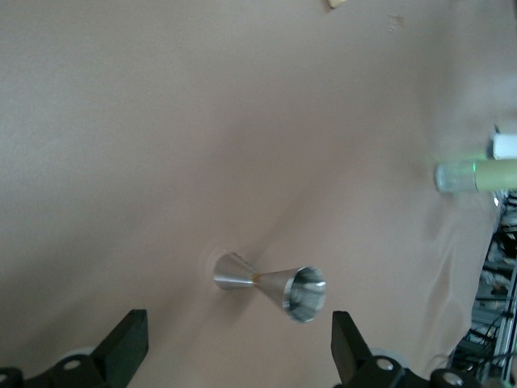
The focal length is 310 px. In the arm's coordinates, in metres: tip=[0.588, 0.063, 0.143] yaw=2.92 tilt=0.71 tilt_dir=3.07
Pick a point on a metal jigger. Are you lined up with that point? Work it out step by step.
Metal jigger: pixel (296, 290)
Where the gripper would land if it went straight down: (140, 269)
Error right in the picture ≈ 0.105 m
Error up in the picture ≈ -0.019 m
Picture right, in the arm's axes = (cos(yaw), sin(yaw)) = (cos(2.92), sin(2.92)) = (-0.976, 0.220)
Picture up, in the arm's axes = (-sin(yaw), cos(yaw)) = (-0.220, -0.976)
Move = error right · picture right + error up · picture up = 0.105 · (-0.976, 0.220) + (-0.019) · (-0.220, -0.976) = (-0.098, 0.042) m
New position = tip + move = (0.588, 0.063) + (-0.098, 0.042) = (0.490, 0.105) m
Distance to move = √((-0.098)² + 0.042²) = 0.107 m
Lined up (within 0.02 m)? 0.107 ≥ 0.02, so no
